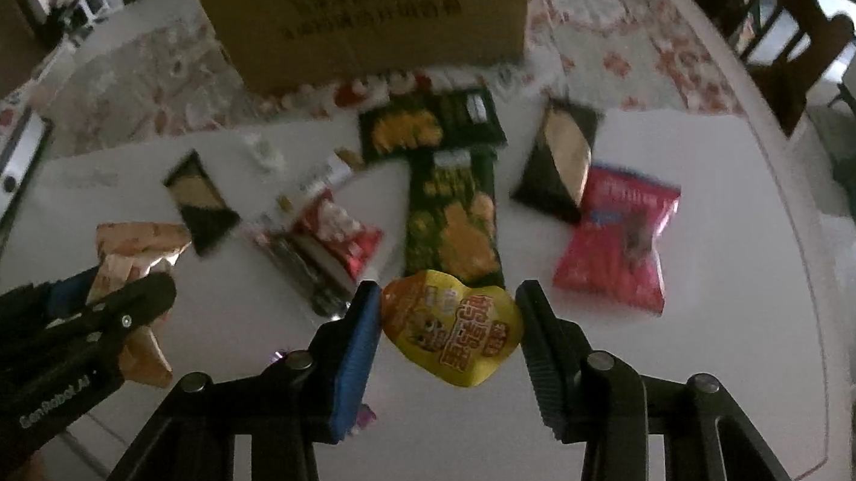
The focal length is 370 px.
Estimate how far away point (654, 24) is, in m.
0.29
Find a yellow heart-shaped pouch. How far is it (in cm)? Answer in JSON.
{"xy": [454, 329], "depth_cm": 10.3}
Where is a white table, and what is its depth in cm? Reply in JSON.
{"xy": [714, 317], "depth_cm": 15.1}
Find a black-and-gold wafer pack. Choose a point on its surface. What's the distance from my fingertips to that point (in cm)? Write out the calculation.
Where the fingertips would meet: at (453, 292), depth ≈ 12.9 cm
Black-and-gold wafer pack: at (561, 159), depth ≈ 20.0 cm
Ahead = object depth − fingertip depth = 20.0 − 12.9 = 7.1 cm
Right of the fingertips ≈ 6.1 cm
Down from the fingertips ≈ -5.3 cm
Straight-line distance = √(ahead² + right² + down²) = √(7.1² + 6.1² + (-5.3)²) = 10.8 cm
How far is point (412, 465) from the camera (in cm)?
13.3
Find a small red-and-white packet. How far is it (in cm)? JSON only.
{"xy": [337, 235], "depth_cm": 18.3}
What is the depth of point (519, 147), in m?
0.22
